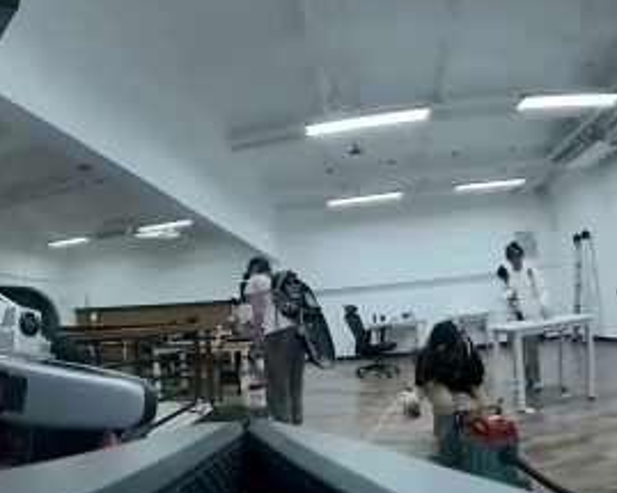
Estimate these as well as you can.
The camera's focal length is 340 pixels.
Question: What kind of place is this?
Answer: It is a large indoor room with white walls and ceiling lights.

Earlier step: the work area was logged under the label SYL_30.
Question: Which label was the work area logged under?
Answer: SYL_30

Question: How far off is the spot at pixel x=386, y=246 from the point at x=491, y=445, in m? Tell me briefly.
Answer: 4.51m

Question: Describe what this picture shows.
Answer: Three people are in a large white room with tables, an office chair, a ladder and a red and green machine with a dark hose.

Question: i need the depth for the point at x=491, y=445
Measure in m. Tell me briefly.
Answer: Approximately 1.52m.

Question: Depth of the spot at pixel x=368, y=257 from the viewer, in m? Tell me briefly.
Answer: Maybe 5.90m.

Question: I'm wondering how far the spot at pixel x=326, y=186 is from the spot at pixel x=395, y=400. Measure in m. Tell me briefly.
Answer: approx 3.64m

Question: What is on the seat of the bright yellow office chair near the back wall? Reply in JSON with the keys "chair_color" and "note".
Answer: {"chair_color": "black", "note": "The office chair near the back wall is black, not bright yellow, and nothing is clearly visible on its seat."}

